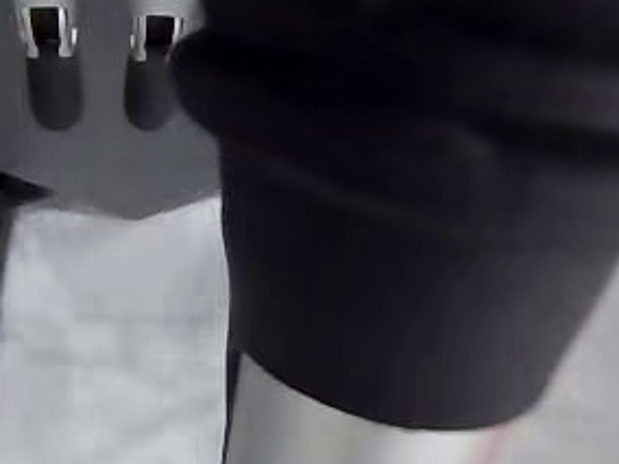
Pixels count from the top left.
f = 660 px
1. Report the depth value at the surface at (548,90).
6.5 cm
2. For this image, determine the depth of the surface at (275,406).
8.5 cm
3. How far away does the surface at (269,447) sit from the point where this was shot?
8.9 cm
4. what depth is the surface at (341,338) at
7.9 cm
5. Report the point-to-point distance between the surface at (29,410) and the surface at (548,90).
74.0 cm
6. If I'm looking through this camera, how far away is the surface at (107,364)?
63.1 cm
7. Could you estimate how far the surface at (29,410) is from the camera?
69.2 cm
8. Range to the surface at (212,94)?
6.7 cm
